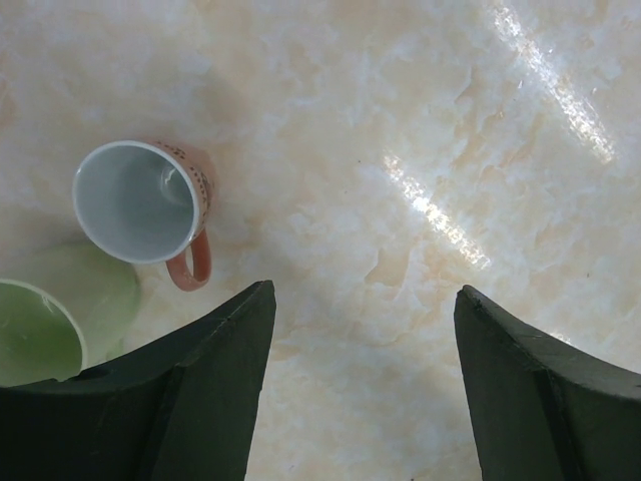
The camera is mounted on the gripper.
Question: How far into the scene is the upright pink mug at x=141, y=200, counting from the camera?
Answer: It's 28.8 cm away.

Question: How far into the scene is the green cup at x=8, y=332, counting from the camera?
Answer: It's 31.2 cm away.

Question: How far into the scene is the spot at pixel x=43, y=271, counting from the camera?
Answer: It's 27.9 cm away.

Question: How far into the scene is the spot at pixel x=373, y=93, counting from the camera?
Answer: It's 30.3 cm away.

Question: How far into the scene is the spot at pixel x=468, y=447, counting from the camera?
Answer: It's 38.7 cm away.

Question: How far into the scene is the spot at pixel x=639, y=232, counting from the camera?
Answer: It's 32.1 cm away.

